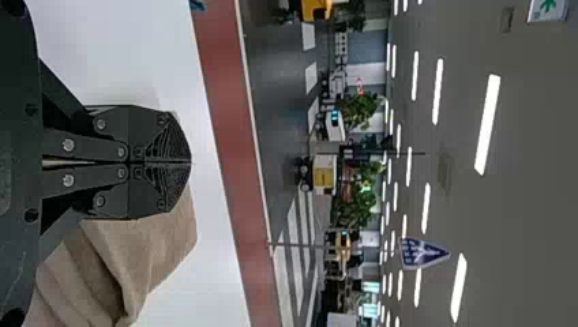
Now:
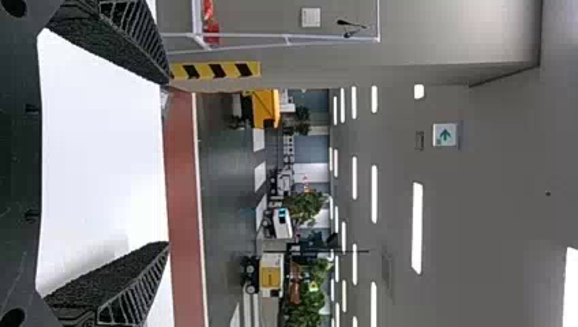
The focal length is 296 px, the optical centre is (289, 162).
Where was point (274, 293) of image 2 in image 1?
[328, 191]
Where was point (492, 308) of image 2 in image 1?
[569, 209]
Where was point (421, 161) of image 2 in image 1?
[504, 47]
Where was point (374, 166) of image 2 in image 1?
[440, 61]
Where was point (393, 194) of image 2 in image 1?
[460, 91]
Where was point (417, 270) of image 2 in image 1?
[480, 171]
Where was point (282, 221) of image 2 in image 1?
[335, 124]
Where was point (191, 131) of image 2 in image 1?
[235, 25]
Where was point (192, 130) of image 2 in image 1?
[236, 23]
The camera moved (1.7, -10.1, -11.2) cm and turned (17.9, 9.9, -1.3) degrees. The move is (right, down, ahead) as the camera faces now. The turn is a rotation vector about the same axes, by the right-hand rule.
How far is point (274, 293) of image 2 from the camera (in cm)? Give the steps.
In image 1: (328, 191)
Lens distortion: small
Corrected for the turn = (328, 191) rotated by (-17.9, -9.9, 1.3) degrees = (275, 291)
Shift in y = 291 - 293 = -2 px, too small to triangulate
Estimated depth ≈ 534.3 cm
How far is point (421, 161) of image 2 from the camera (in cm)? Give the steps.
In image 1: (504, 47)
Lens distortion: small
Corrected for the turn = (504, 47) rotated by (-17.9, -9.9, 1.3) degrees = (425, 154)
Shift in y = 154 - 161 = -7 px, too small to triangulate
Estimated depth ≈ 397.7 cm
